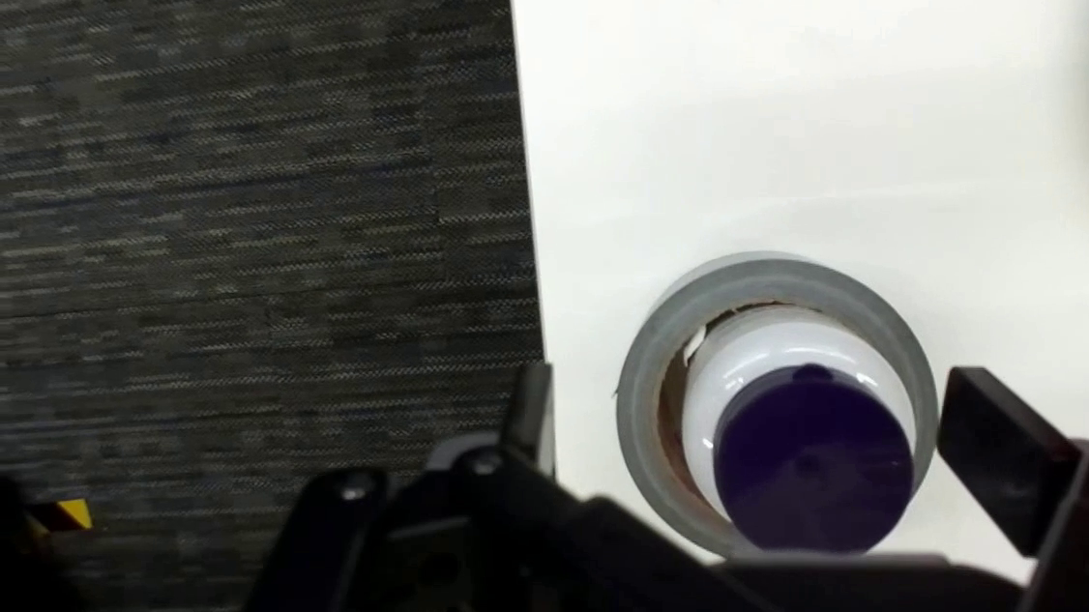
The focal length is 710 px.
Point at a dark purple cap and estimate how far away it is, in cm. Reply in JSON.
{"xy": [814, 451], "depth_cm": 16.9}
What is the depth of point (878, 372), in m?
0.183
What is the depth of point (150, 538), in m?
1.183
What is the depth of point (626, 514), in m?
0.094
